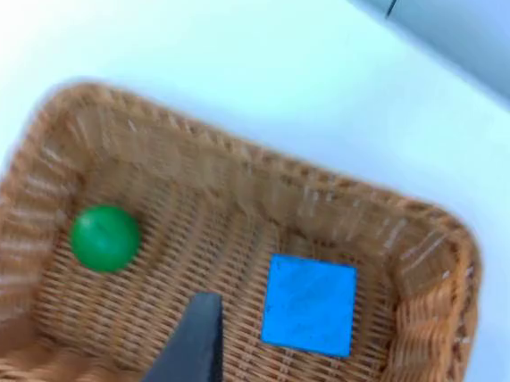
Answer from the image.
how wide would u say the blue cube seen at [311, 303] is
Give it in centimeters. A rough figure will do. 5 cm
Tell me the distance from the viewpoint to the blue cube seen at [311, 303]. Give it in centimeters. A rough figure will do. 30 cm
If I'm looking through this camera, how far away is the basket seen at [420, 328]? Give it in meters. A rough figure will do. 0.33 m
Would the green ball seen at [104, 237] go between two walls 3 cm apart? No
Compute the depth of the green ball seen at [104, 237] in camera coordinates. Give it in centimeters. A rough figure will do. 33 cm
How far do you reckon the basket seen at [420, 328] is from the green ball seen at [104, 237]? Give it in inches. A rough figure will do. 8 in
